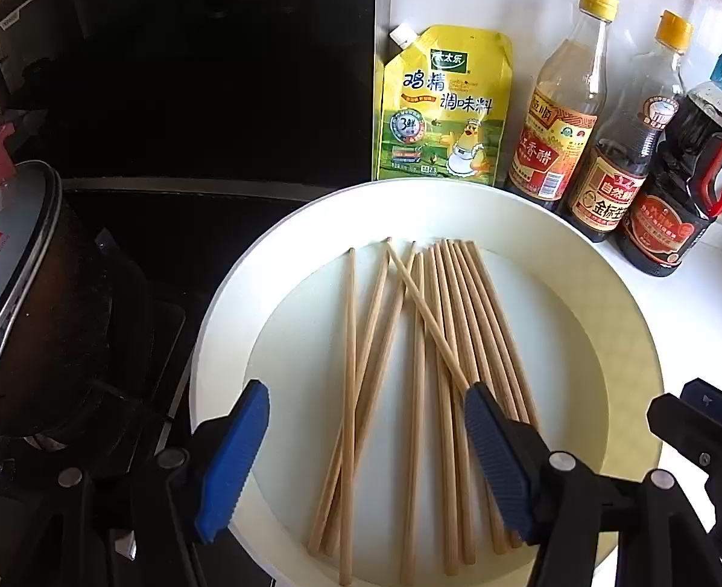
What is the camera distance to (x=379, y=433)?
0.717 ft

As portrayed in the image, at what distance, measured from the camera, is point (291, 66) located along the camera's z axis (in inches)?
10.22

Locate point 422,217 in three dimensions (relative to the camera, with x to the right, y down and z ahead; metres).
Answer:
(0.049, -0.061, 0.289)

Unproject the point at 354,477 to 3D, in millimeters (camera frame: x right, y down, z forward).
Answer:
(-4, 110, 202)

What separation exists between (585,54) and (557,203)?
0.530 feet

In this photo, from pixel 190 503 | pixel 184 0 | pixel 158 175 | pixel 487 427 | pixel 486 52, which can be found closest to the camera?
pixel 190 503

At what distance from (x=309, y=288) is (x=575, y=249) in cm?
20.6

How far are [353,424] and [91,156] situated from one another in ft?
1.532

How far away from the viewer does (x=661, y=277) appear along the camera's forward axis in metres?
0.319

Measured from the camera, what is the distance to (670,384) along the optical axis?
249 mm

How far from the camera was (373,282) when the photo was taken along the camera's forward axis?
0.281 meters

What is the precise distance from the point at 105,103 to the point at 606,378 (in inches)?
22.08

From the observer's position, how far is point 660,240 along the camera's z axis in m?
0.284

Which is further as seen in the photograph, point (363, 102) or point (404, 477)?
point (363, 102)

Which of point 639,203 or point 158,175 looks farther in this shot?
point 158,175

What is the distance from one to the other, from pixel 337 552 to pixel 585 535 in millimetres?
173

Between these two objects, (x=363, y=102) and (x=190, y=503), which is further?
(x=363, y=102)

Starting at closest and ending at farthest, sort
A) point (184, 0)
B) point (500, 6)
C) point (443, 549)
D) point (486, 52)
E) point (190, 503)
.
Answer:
point (190, 503), point (443, 549), point (184, 0), point (500, 6), point (486, 52)

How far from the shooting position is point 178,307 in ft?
0.951

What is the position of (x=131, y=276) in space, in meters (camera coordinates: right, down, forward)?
(-0.188, -0.014, 0.260)

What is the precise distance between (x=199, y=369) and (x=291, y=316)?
0.093 metres

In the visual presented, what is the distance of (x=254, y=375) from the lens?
0.240 m

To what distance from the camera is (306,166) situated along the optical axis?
34.5cm
